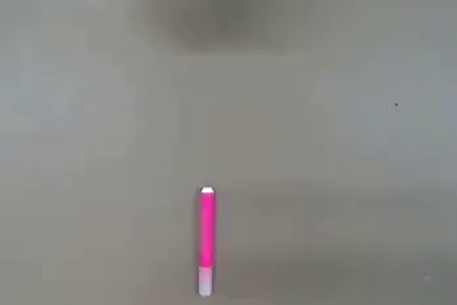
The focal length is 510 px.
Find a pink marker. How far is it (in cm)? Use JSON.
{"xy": [207, 197], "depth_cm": 61.6}
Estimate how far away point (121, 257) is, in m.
0.628
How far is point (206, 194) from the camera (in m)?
0.616
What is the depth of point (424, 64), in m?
0.606
